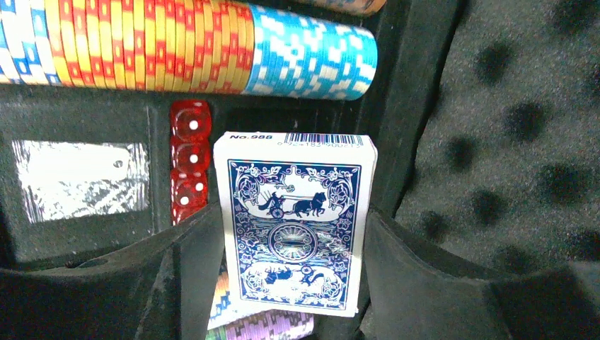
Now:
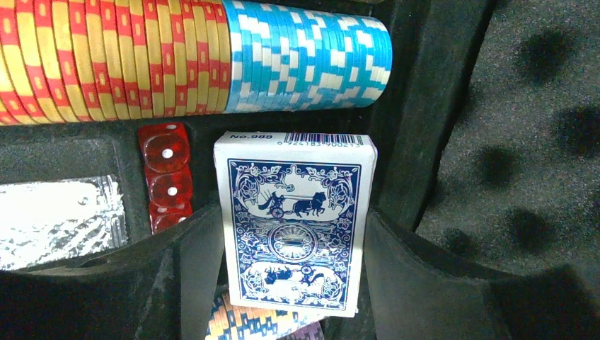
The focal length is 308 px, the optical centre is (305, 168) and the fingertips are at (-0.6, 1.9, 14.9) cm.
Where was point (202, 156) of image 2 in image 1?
[219, 132]
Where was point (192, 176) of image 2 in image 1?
[210, 149]
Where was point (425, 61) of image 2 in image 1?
[404, 63]
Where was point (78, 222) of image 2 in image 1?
[111, 183]
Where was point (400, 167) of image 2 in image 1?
[382, 152]
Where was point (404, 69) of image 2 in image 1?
[387, 68]
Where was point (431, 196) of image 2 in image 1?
[409, 181]
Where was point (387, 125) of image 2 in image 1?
[373, 114]
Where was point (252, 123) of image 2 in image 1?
[263, 106]
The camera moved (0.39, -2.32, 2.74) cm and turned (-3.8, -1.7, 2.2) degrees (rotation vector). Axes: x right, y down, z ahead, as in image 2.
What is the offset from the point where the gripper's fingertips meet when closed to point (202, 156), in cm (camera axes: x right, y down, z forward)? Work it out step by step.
Same point in image 1: (219, 132)
Lens distortion: small
With the camera's turn undone = (219, 132) rotated by (3.8, 1.7, -2.2) degrees = (226, 115)
Parallax in y = 115 - 156 = -41 px
Pixels from centre = 115 - 168 = -53 px
Depth = (focal length * move down - pixels from centre * move ahead) / parallax = (308 * (-2.32) - (-53) * 2.74) / (-41) = (-714.56 - (-145.22)) / (-41) = -569.34 / (-41) = 13.9 cm
Right of the camera = (x - centre x) * depth / focal length = (202 - 305) * 13.9 / 308 = -4.6 cm
Down from the camera = (y - centre y) * depth / focal length = (156 - 168) * 13.9 / 308 = -0.5 cm
Offset = (right, down, depth) - fingertips = (-4.6, -0.5, 13.9) - (-0.6, 1.9, 14.9) = (-4.0, -2.4, -1.0) cm
Is that point where the fingertips would close? no
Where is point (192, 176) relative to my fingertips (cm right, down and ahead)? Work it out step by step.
Same point in image 1: (210, 149)
Lens distortion: small
With the camera's turn undone = (210, 149) rotated by (3.8, 1.7, -2.2) degrees = (218, 132)
Parallax in y = 132 - 176 = -44 px
Pixels from centre = 132 - 168 = -36 px
Depth = (focal length * move down - pixels from centre * move ahead) / parallax = (308 * (-2.32) - (-36) * 2.74) / (-44) = (-714.56 - (-98.64)) / (-44) = -615.92 / (-44) = 14.0 cm
Right of the camera = (x - centre x) * depth / focal length = (192 - 305) * 14.0 / 308 = -5.1 cm
Down from the camera = (y - centre y) * depth / focal length = (176 - 168) * 14.0 / 308 = 0.4 cm
Offset = (right, down, depth) - fingertips = (-5.1, 0.4, 14.0) - (-0.6, 1.9, 14.9) = (-4.5, -1.5, -0.9) cm
Is that point where the fingertips would close? maybe
